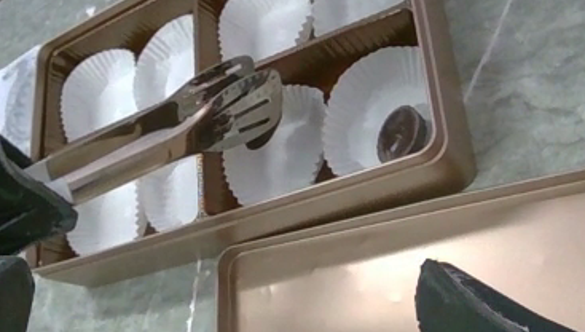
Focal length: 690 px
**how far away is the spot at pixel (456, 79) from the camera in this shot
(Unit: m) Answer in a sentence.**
The camera is separated from the spot at pixel (456, 79) by 0.419 m.

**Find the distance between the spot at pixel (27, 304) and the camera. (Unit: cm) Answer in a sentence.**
The camera sees the spot at pixel (27, 304) at a depth of 14.5 cm.

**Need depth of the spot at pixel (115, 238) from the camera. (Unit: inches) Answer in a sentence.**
Looking through the camera, the spot at pixel (115, 238) is about 20.0 in away.

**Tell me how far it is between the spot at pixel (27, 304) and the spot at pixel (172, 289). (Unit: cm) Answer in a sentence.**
The real-world distance between the spot at pixel (27, 304) and the spot at pixel (172, 289) is approximately 35.1 cm.

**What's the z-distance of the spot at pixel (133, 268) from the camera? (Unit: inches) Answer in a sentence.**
From the lens, the spot at pixel (133, 268) is about 19.5 in away.

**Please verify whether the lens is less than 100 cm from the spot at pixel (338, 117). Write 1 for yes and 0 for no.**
1

